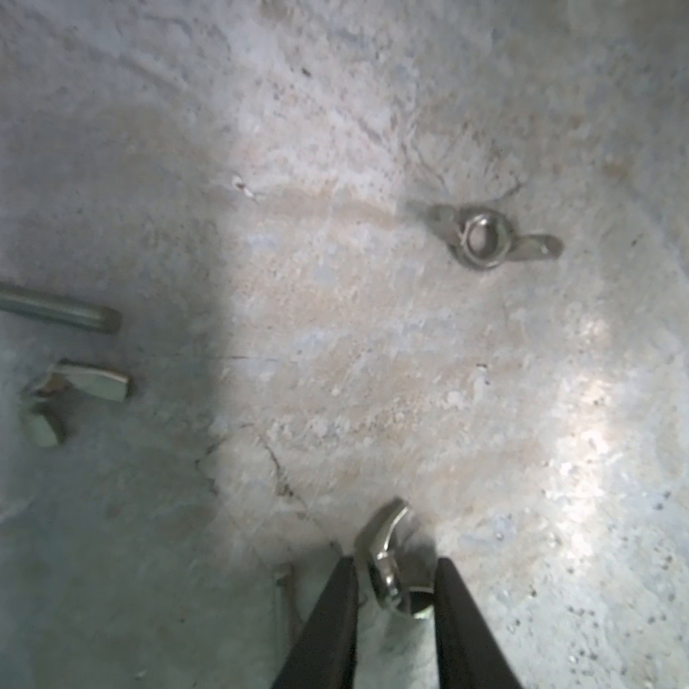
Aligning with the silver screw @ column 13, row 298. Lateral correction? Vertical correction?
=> 9.3 centimetres left; 5.6 centimetres up
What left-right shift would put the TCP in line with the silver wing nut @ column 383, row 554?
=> 0.4 centimetres left
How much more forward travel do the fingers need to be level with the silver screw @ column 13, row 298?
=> approximately 2.6 centimetres
